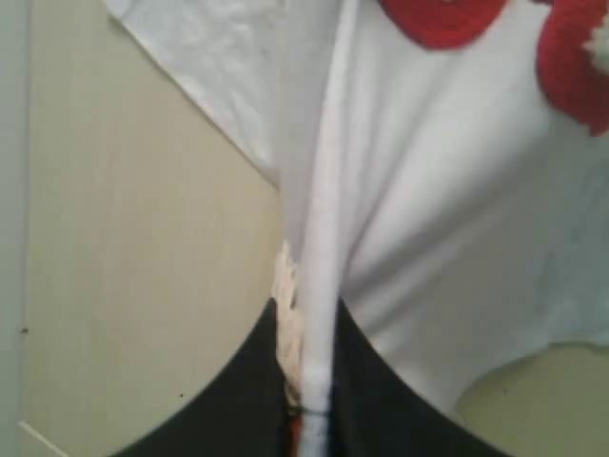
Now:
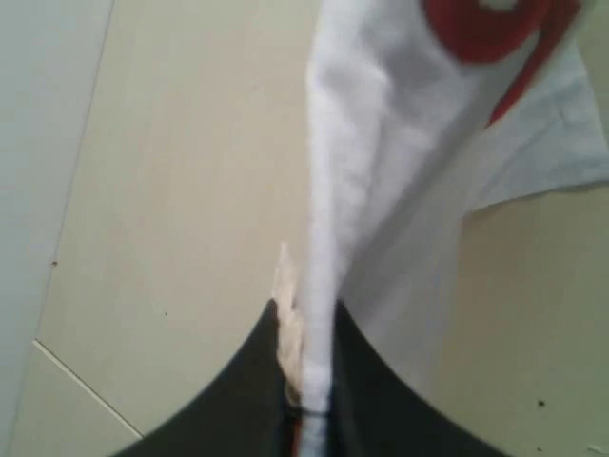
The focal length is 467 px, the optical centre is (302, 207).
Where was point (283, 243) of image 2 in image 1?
hidden
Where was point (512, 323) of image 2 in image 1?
out of view
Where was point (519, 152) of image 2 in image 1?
out of view
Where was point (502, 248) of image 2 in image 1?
out of view
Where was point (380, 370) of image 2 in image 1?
on the gripper
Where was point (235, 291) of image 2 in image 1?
hidden
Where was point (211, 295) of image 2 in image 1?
hidden
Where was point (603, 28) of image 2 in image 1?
out of view
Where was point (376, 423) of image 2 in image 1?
on the gripper
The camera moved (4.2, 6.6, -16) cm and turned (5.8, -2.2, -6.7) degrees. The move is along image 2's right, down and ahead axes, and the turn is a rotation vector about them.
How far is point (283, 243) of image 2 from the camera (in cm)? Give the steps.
Match in image 1: hidden, so can't triangulate
Depth by eye ≈ 47.0 cm
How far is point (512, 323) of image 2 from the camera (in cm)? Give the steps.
Match in image 1: out of view, so can't triangulate
Depth by eye ≈ 37.2 cm
